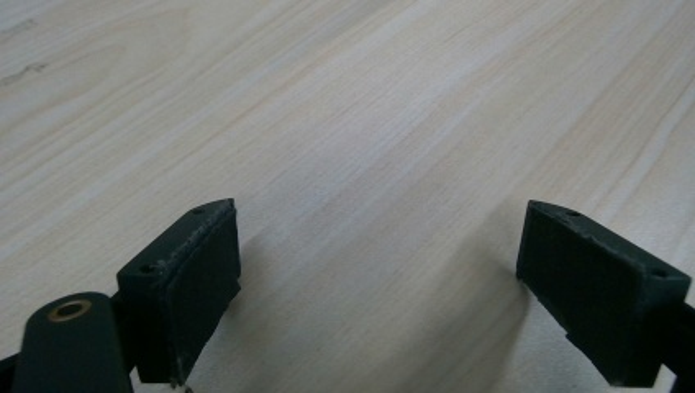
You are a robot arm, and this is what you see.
(1) I'd like the distance from the camera to point (51, 53). No need to be exact. Reply in plain English.
Solution: It's 0.14 meters away.
(2) From the camera, how far is point (684, 241)? No need to be exact. Reply in plain English.
Solution: It's roughly 0.11 meters from the lens.
(3) What is the direct line distance between point (51, 53) and point (612, 207)? No need to be exact. Reply in plain English.
Solution: About 0.22 meters, straight-line.
(4) Depth reading at point (110, 84)? No need to be exact. Reply in plain English.
Solution: Estimated at 0.14 meters.
(5) Relative to the camera, is point (612, 207) farther off than point (564, 51)? Write 1 for yes and 0 for no.
Solution: 0
